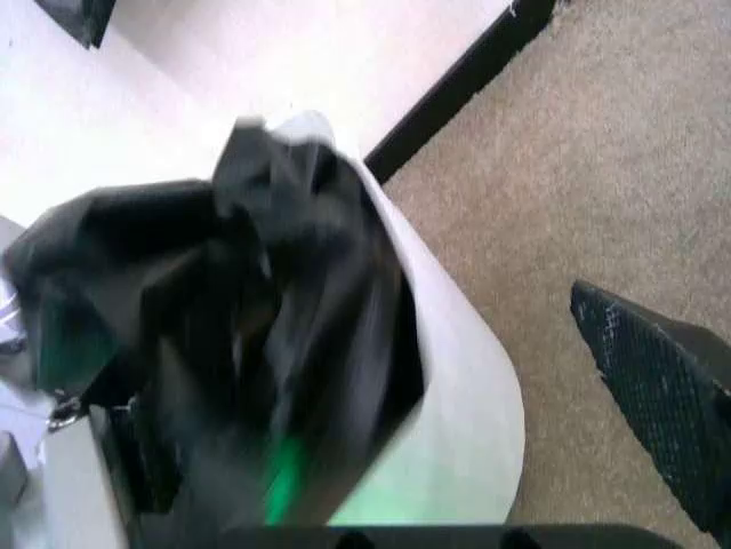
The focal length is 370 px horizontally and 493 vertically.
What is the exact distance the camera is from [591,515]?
0.291 metres

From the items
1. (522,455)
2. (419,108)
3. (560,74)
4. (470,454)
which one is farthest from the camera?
(419,108)

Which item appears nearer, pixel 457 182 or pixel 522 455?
pixel 522 455

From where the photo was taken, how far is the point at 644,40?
393mm

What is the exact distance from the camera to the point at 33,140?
1.791 feet

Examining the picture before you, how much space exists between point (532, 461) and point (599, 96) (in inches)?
12.15

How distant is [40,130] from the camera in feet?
1.760

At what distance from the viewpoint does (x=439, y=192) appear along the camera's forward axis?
543 mm

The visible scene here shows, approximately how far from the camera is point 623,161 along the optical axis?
0.367m

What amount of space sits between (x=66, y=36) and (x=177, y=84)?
0.429ft

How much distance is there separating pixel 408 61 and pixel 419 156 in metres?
0.118

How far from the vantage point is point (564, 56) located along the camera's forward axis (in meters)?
0.462

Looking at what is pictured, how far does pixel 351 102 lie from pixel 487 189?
0.218m

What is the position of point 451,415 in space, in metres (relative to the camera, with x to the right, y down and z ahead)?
(0.060, 0.068, 0.245)

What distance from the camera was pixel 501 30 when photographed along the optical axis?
502mm

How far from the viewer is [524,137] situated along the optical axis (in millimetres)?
465

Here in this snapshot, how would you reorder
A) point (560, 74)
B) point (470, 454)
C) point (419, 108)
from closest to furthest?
point (470, 454), point (560, 74), point (419, 108)

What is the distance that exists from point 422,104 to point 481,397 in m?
0.384

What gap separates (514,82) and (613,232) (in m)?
0.233

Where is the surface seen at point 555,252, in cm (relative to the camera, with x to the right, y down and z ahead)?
(20.4, -2.0, 38.7)

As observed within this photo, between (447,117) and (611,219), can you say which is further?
(447,117)

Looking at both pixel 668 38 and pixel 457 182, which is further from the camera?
pixel 457 182

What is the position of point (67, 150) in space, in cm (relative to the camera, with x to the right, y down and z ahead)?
(-45.0, -14.6, 55.9)
